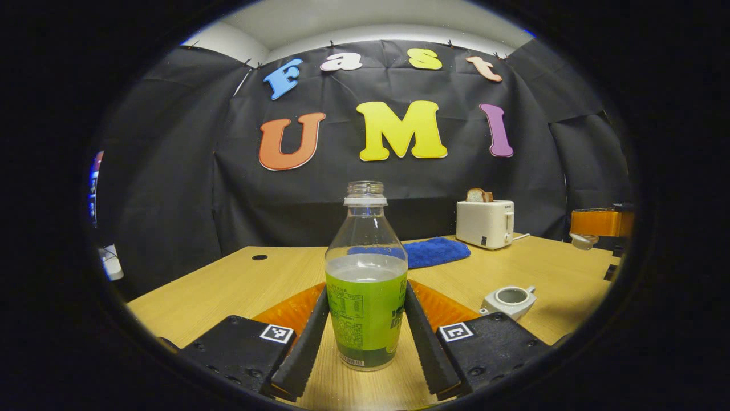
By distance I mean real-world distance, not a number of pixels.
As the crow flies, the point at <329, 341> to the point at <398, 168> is 56.0 centimetres.
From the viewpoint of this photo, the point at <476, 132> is 57.1 centimetres away.
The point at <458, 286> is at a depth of 26.9 centimetres.
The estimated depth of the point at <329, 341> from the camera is 15.7 centimetres.
